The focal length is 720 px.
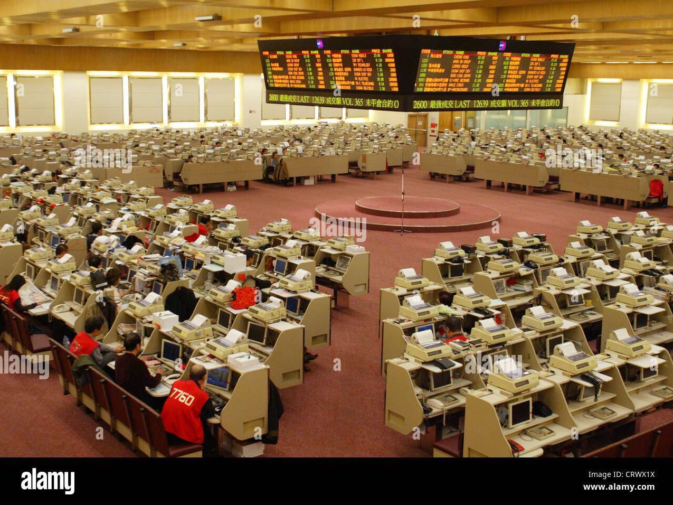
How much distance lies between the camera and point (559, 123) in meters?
43.1

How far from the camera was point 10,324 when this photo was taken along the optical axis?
927 cm

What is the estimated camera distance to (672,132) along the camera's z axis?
39372mm

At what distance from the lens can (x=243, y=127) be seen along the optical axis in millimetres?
38040

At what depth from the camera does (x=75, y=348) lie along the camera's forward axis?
7.69m

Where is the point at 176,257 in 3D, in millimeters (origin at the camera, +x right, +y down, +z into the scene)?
(-2400, 75, 10754)

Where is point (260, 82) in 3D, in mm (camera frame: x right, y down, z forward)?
(-4031, -9029, 38133)

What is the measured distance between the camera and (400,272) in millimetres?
9991

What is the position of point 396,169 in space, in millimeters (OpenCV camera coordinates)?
(2360, -3260, 28183)

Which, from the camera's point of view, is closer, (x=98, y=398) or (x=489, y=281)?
(x=98, y=398)

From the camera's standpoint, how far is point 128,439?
6.93 m

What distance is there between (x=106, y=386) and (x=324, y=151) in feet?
61.0

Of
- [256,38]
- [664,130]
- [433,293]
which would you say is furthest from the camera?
[664,130]

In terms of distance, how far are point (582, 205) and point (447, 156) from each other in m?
5.66

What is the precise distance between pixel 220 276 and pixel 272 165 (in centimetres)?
1338

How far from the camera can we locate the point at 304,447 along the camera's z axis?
7243 mm

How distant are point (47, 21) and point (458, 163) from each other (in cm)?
1390

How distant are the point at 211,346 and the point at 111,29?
13495mm

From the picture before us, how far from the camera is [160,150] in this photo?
24.5m

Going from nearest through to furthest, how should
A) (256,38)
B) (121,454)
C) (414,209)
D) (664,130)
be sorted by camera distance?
(121,454) → (414,209) → (256,38) → (664,130)

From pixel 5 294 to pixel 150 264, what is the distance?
1.95 m

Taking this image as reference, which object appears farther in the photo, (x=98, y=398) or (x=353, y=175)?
(x=353, y=175)

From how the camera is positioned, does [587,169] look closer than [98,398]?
No
